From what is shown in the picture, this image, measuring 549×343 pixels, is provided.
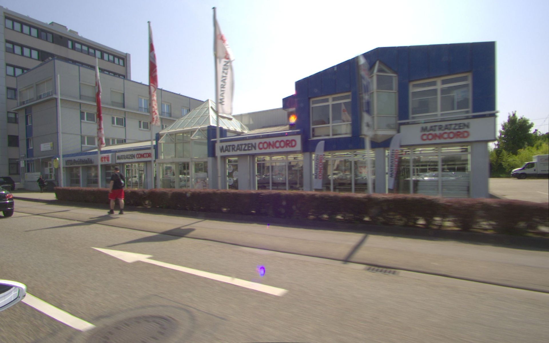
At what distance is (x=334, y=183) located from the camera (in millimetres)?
18937

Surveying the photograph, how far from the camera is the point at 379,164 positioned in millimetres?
14007

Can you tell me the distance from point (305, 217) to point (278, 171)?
9649mm

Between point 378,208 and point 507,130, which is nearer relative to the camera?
point 378,208

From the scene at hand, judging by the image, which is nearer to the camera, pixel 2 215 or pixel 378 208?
pixel 378 208

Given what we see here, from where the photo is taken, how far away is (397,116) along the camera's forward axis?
13.5 metres

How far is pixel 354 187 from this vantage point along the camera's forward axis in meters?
14.9

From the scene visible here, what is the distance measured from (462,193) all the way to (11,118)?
55.4 meters

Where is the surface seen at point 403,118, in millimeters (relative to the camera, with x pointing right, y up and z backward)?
(6124, 2681, -13362)

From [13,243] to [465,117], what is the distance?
16189mm

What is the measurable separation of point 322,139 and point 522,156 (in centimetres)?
4051

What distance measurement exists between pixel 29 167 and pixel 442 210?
45.5 metres

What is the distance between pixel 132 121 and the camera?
38.8 m

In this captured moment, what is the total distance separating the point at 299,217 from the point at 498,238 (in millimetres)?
4618

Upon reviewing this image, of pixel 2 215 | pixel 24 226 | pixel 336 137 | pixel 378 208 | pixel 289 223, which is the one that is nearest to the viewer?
pixel 378 208

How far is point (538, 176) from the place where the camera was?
35.1m

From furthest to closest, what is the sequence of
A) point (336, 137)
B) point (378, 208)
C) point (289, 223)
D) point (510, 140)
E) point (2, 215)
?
point (510, 140), point (336, 137), point (2, 215), point (289, 223), point (378, 208)

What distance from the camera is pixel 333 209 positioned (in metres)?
7.64

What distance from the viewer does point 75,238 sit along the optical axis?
6.91m

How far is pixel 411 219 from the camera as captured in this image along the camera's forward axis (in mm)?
6678

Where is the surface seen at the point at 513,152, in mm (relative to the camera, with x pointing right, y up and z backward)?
(39847, 3943, -46921)

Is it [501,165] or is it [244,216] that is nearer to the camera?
[244,216]

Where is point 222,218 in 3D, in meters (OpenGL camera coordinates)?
(-1.74, -1.35, -9.38)
